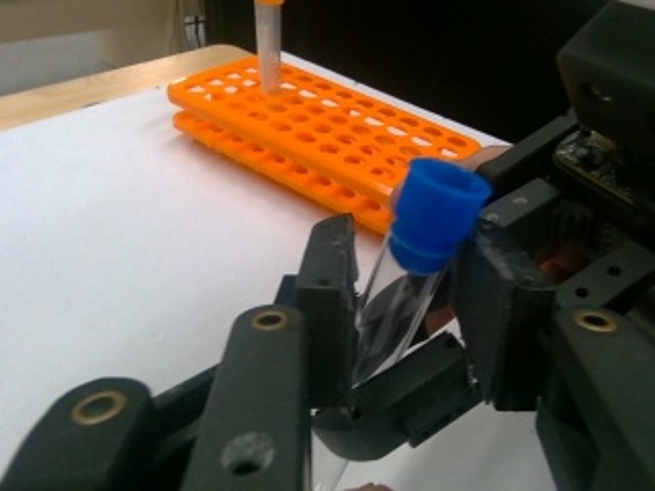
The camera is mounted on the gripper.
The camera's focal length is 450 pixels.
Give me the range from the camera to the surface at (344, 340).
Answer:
About 7.9cm.
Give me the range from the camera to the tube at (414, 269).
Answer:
About 10.3cm.
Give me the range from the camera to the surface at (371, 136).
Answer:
About 34.3cm.
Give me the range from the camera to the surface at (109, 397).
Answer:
About 6.3cm.
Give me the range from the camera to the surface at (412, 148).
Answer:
About 33.6cm.
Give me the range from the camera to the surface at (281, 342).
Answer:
About 6.9cm.
